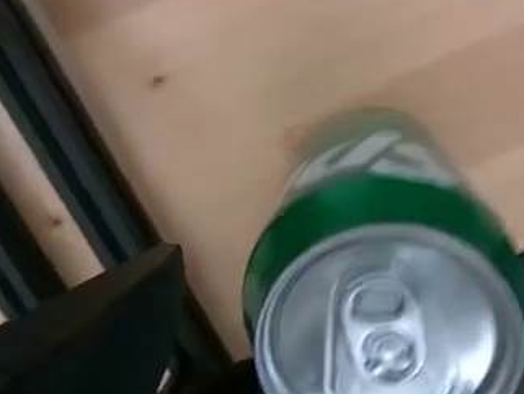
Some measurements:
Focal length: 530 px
### In image coordinates where y increases downward, which object has the bigger y value: the green can seen at (x=384, y=342) or the dark frame rail seen at (x=62, y=134)?
the green can

### Rotate the picture so its left edge becomes the top. Is the dark frame rail seen at (x=62, y=134) now below or above the green can seen at (x=384, y=342)?
above

### Rotating the picture 90 degrees counterclockwise, which would sit farther left, the green can seen at (x=384, y=342) or the dark frame rail seen at (x=62, y=134)?
the dark frame rail

### Pushing the green can seen at (x=384, y=342) over toward the dark frame rail seen at (x=62, y=134): left or right, camera view?
left

